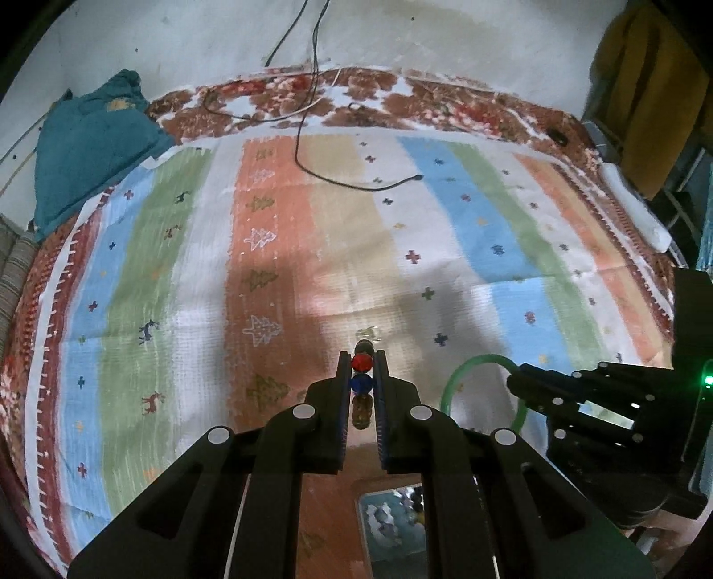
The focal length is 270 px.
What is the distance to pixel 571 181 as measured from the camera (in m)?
0.60

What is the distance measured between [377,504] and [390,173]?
1.518 ft

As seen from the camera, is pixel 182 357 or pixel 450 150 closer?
pixel 182 357

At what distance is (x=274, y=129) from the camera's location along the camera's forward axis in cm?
48.5

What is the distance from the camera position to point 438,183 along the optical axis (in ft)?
1.45

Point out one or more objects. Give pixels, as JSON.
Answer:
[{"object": "bangle", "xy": [455, 379]}, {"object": "teal garment", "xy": [89, 138]}, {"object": "black cable", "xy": [365, 189]}]

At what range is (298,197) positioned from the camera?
0.38 metres

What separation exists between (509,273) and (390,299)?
0.599 feet

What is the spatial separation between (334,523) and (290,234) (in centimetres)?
33.1

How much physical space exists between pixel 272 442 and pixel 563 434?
0.458 ft

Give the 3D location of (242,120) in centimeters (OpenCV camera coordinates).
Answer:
(-27.6, -40.2, 50.1)

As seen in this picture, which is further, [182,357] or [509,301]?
[509,301]

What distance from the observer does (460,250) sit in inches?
14.22

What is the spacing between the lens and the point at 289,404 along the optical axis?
0.765ft

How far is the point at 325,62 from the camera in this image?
602 millimetres

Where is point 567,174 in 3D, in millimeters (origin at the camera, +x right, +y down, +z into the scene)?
(653, -378, 621)

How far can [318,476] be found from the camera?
0.656 feet

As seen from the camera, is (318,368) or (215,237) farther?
(215,237)
